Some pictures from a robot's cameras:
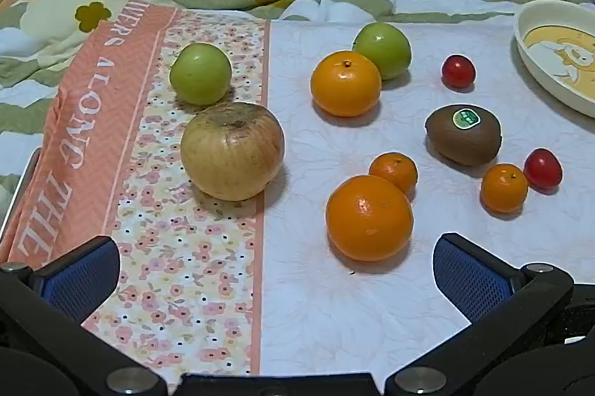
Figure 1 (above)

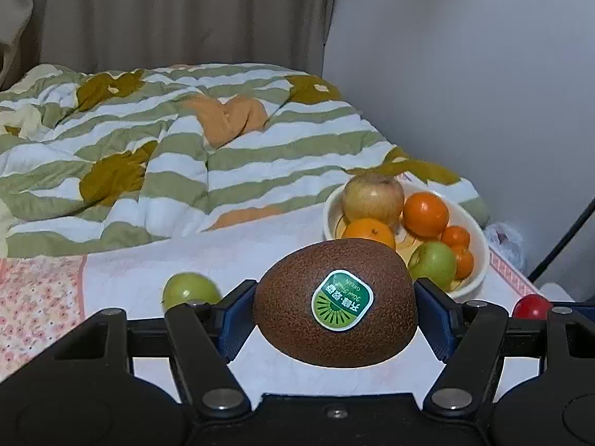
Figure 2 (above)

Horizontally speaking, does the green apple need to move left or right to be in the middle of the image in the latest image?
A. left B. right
A. left
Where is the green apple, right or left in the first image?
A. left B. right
A. left
